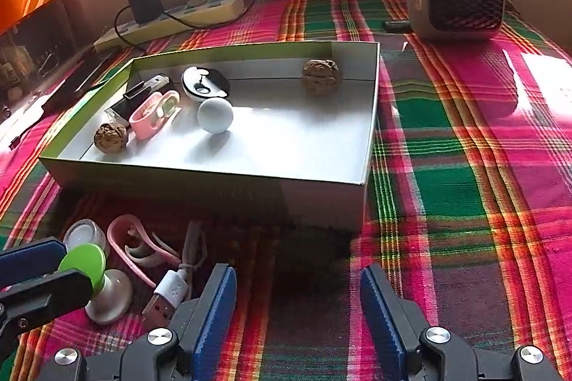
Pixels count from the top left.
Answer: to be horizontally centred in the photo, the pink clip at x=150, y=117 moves right.
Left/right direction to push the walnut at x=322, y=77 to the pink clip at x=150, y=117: left.
